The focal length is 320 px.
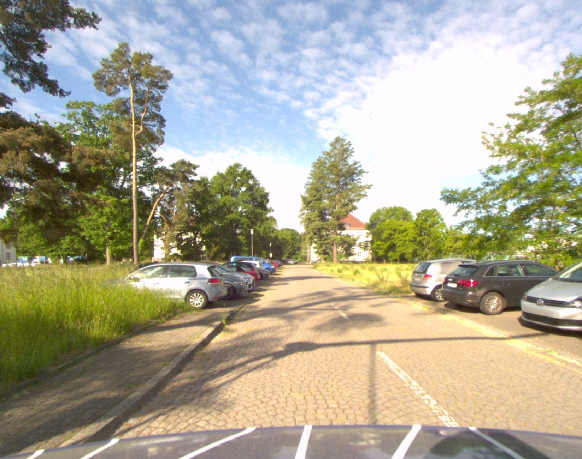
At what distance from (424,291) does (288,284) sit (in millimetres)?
11357

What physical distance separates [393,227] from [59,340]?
77752mm

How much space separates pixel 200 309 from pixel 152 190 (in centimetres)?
5744

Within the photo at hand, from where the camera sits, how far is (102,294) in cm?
687

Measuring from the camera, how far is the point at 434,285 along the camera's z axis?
10.7 meters

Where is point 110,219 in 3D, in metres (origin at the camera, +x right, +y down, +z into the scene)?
(-30.69, -1.38, 57.67)

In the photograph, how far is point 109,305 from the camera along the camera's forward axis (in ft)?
22.6

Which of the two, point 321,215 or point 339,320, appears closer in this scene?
point 339,320

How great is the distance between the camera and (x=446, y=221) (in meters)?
62.8

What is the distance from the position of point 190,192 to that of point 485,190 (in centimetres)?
5038

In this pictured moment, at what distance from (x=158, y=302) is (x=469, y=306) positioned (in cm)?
818

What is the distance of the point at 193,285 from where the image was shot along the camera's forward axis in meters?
9.94

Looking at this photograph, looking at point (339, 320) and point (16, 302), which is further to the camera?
point (339, 320)

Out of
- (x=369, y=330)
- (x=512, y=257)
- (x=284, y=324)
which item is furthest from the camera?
(x=512, y=257)

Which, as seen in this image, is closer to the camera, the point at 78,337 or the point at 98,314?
the point at 78,337

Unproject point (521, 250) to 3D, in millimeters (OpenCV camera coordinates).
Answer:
(8791, 808, 11722)

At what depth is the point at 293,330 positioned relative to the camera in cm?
734

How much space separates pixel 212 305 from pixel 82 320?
14.9 ft

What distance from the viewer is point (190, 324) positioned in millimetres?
7800

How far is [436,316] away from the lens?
8936mm

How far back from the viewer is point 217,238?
70560 millimetres

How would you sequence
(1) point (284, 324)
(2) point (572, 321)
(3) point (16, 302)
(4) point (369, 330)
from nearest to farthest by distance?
(3) point (16, 302) → (2) point (572, 321) → (4) point (369, 330) → (1) point (284, 324)

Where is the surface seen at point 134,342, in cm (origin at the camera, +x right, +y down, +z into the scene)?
(-295, 216, 609)
